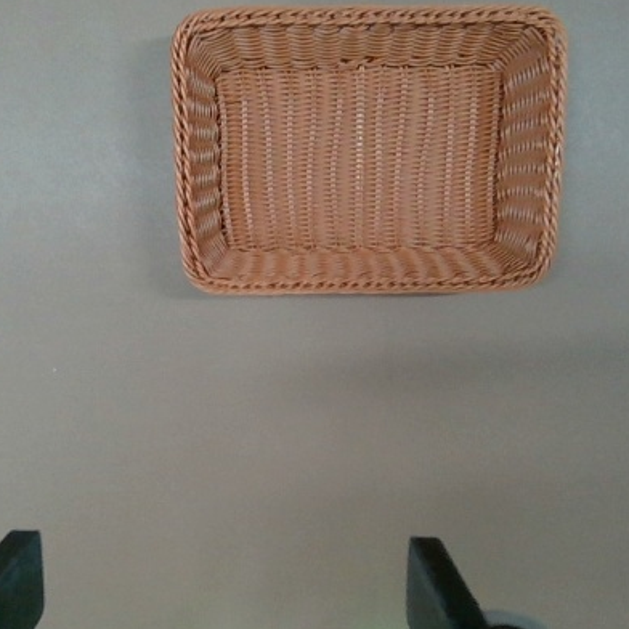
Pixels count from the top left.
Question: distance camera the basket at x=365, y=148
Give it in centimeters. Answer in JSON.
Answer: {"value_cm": 60.8}

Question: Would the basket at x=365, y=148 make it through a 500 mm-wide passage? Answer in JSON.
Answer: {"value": true}

